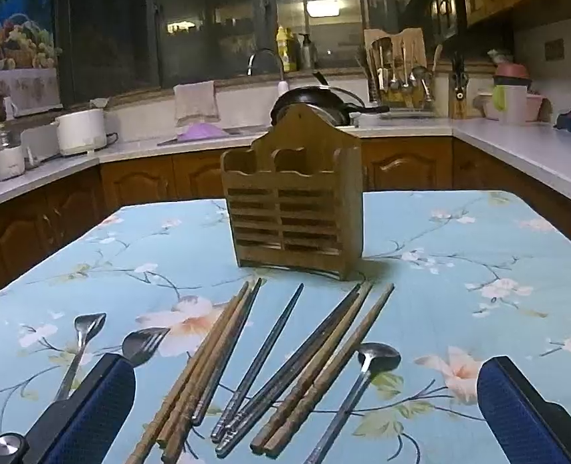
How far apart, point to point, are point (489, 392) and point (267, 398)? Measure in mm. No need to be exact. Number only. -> 193
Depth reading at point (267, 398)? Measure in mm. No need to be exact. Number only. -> 261
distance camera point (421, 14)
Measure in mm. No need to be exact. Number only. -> 2012
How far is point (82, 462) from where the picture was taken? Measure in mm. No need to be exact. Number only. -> 72
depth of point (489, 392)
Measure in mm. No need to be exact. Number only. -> 94
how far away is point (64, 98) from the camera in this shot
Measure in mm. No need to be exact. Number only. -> 2225
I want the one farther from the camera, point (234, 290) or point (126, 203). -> point (126, 203)
